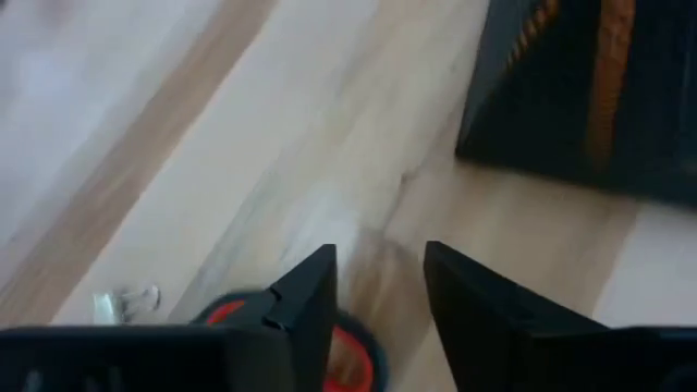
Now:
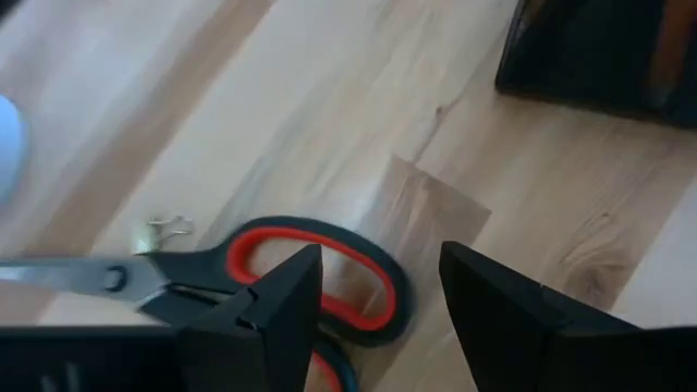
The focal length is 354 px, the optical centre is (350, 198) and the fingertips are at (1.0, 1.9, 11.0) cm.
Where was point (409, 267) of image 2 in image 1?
[381, 339]
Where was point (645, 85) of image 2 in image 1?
[583, 156]
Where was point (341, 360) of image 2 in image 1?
out of view
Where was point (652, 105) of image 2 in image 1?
[592, 168]
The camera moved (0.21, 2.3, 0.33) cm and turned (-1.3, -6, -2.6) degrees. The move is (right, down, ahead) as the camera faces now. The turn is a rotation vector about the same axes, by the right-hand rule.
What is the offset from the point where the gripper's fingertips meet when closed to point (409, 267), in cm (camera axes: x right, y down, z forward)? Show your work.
Match in image 1: (381, 339)
Lens distortion: small
With the camera's turn undone = (381, 339) rotated by (1.3, 6, 2.6) degrees = (412, 334)
Parallax in y = 334 - 267 = 67 px
Pixels from centre = 334 - 198 = 136 px
Depth = (focal length × move down - pixels from centre × move ahead) / parallax = (354 × 2.3 - 136 × 0.33) / 67 = (814.2 - 44.88) / 67 = 769.32 / 67 = 11.5 cm
Right of the camera = (x - centre x) × depth / focal length = (409 - 350) × 11.5 / 354 = 1.9 cm
Down from the camera = (y - centre y) × depth / focal length = (267 - 198) × 11.5 / 354 = 2.2 cm
Offset = (right, down, depth) - fingertips = (1.9, 2.2, 11.5) - (1.0, 1.9, 11.0) = (0.9, 0.3, 0.5) cm
Would the fingertips close on that exact spot? yes
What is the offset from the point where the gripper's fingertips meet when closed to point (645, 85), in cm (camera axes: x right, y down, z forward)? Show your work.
Match in image 1: (583, 156)
Lens distortion: small
With the camera's turn undone = (583, 156) rotated by (1.3, 6, 2.6) degrees = (643, 157)
Parallax in y = 157 - 85 = 72 px
Pixels from centre = 157 - 198 = -41 px
Depth = (focal length × move down - pixels from centre × move ahead) / parallax = (354 × 2.3 - (-41) × 0.33) / 72 = (814.2 - (-13.53)) / 72 = 827.73 / 72 = 11.5 cm
Right of the camera = (x - centre x) × depth / focal length = (645 - 350) × 11.5 / 354 = 9.6 cm
Down from the camera = (y - centre y) × depth / focal length = (85 - 198) × 11.5 / 354 = -3.7 cm
Offset = (right, down, depth) - fingertips = (9.6, -3.7, 11.5) - (1.0, 1.9, 11.0) = (8.6, -5.6, 0.5) cm
Would the fingertips close on that exact spot? no
